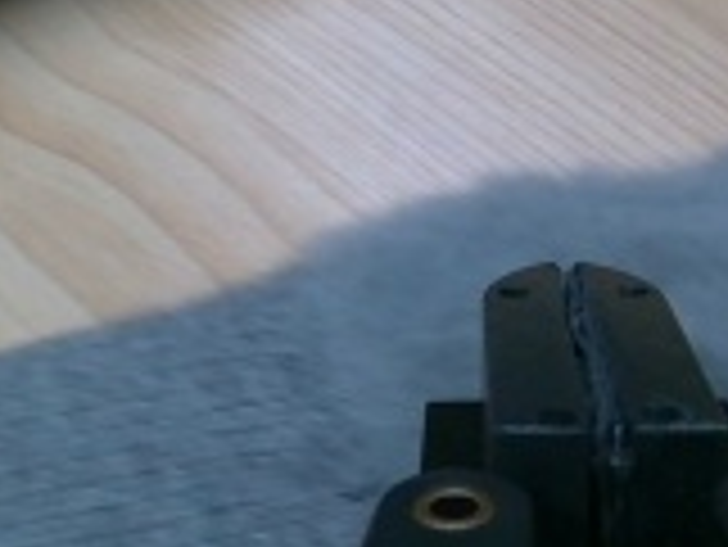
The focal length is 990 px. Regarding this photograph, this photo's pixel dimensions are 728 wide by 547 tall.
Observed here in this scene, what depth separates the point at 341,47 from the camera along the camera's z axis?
0.19m

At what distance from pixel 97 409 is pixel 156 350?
0.01 meters

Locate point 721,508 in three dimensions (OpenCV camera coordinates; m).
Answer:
(0.025, 0.017, 0.067)

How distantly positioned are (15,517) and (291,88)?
9.0 cm

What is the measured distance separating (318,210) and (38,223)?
5.0cm

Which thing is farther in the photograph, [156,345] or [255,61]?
[255,61]

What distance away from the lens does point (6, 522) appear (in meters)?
0.15

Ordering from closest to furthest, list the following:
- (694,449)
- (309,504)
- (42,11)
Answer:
(694,449) → (309,504) → (42,11)

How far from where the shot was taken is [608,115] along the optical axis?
179mm

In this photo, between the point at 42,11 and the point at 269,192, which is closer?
the point at 269,192

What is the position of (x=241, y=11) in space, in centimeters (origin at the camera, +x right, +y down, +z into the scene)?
(-2.4, -5.3, 20.2)

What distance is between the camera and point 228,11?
202mm

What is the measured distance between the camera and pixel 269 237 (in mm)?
176

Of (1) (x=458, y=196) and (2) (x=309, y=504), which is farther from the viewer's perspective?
(1) (x=458, y=196)

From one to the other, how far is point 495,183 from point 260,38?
0.06 metres

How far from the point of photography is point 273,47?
0.20m

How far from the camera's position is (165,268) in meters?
0.18

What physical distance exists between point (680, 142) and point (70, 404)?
0.374 feet

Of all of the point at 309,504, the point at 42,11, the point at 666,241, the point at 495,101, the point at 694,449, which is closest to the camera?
the point at 694,449

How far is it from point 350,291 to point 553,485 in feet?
0.31

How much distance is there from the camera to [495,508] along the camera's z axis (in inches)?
2.75

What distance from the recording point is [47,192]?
0.19 m

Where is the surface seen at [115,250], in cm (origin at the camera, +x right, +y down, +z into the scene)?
(-4.3, -0.4, 17.9)
